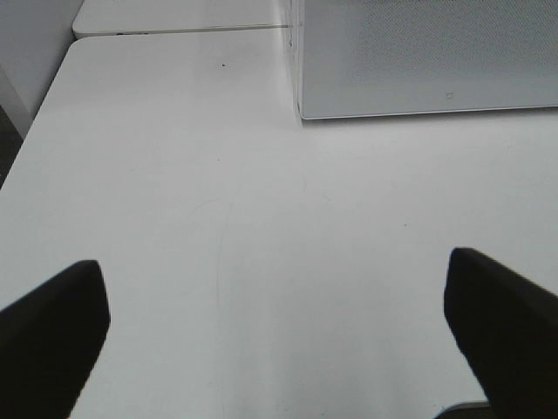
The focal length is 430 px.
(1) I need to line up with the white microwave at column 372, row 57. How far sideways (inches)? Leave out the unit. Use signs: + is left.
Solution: -4.3
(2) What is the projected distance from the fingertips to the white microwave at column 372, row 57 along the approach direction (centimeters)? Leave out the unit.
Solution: 38.7
